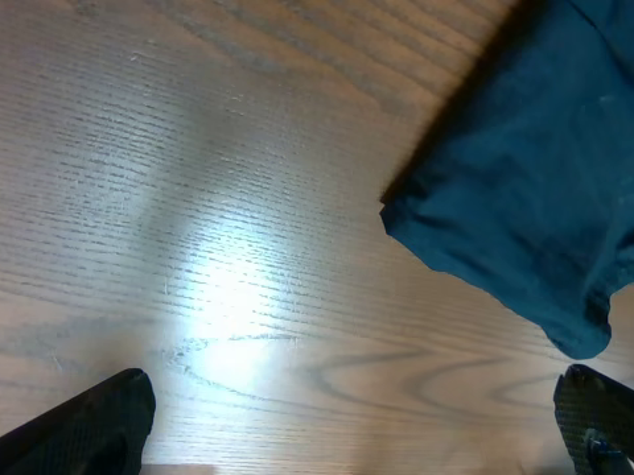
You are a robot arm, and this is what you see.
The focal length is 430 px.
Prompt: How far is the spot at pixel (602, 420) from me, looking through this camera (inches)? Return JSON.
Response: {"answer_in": 2.9}

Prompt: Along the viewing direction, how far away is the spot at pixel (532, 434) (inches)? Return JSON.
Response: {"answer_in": 18.2}

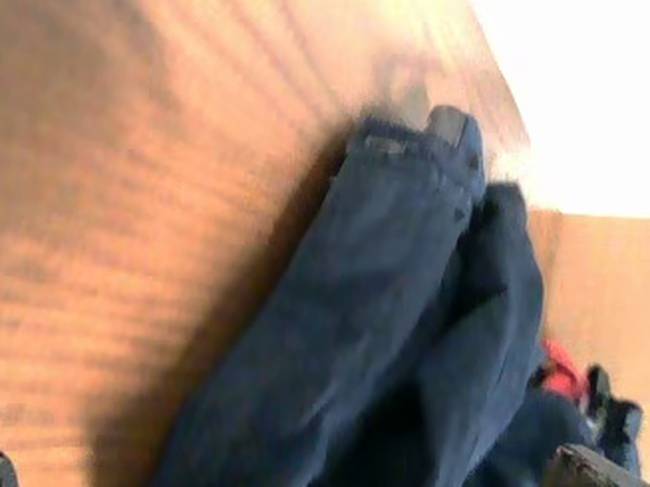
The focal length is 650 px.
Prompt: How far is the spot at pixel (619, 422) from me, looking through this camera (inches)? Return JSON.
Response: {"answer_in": 26.8}

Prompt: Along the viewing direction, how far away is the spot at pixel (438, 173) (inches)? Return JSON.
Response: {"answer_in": 9.9}

